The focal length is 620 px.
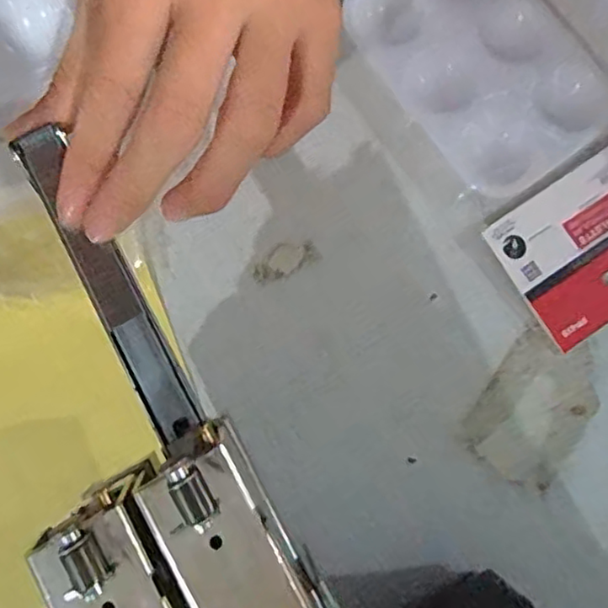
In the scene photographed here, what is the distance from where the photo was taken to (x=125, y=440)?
27.1cm

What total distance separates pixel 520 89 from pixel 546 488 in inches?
6.92

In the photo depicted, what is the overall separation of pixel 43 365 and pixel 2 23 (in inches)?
5.72

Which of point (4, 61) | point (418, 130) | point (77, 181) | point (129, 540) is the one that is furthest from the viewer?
point (418, 130)

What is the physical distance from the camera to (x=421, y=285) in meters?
0.29

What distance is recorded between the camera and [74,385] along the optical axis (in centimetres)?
27.0

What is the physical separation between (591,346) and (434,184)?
0.10 meters

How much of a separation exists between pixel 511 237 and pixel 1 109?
8.77 inches

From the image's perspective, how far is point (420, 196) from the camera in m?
0.28

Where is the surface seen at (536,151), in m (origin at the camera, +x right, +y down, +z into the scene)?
(0.104, -0.070, 0.279)

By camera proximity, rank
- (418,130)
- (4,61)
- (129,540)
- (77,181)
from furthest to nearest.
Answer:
(418,130), (4,61), (77,181), (129,540)

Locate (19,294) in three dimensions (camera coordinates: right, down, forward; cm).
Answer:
(-12.5, -0.5, 26.6)

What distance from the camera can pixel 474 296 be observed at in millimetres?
285

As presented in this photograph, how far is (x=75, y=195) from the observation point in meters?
0.18

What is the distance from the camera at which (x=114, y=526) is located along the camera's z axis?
0.16 m

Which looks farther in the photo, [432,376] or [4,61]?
[432,376]

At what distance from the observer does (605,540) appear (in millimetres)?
288

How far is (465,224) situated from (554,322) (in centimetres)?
5.7

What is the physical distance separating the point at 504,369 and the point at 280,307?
10.2cm

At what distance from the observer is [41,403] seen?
26.9 centimetres

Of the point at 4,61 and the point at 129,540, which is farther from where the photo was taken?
the point at 4,61

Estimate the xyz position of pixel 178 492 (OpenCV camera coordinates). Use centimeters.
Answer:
(-3.0, 4.4, 15.4)

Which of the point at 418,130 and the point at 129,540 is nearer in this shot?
the point at 129,540
